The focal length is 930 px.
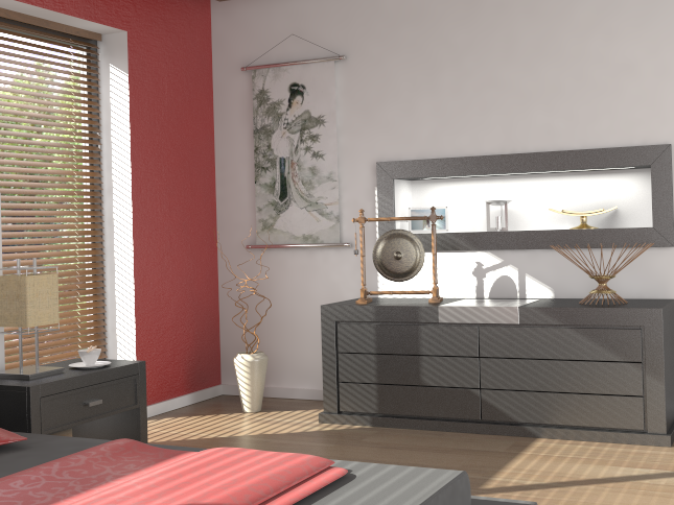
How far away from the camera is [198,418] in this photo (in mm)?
5040

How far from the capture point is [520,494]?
343cm

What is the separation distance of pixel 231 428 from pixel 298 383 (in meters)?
0.83

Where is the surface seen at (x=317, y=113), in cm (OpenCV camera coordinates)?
(-12, -81, 539)

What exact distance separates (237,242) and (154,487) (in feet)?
11.1

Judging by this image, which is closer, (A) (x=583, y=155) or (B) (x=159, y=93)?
(A) (x=583, y=155)

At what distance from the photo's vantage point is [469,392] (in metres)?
4.46

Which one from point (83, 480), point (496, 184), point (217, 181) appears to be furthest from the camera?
point (217, 181)

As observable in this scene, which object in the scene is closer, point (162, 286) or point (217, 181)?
point (162, 286)

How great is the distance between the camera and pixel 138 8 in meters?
5.10

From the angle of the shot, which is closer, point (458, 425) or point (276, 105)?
point (458, 425)

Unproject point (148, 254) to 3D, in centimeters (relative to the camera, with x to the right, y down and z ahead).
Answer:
(-104, 1, 516)

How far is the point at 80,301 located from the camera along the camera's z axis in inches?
194

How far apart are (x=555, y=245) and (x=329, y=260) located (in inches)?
52.5

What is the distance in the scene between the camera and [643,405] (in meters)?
4.09

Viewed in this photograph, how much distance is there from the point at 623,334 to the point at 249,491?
2.36 metres

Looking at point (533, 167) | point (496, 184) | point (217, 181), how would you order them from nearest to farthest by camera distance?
1. point (533, 167)
2. point (496, 184)
3. point (217, 181)

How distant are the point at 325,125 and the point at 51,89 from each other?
1.52 m

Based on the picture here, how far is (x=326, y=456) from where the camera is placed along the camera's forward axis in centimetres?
411

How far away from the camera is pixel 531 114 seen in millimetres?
4835

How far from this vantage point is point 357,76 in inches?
208

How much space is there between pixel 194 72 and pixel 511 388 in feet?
8.81

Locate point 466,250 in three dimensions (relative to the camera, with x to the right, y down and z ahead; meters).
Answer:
(0.71, -0.01, 5.02)
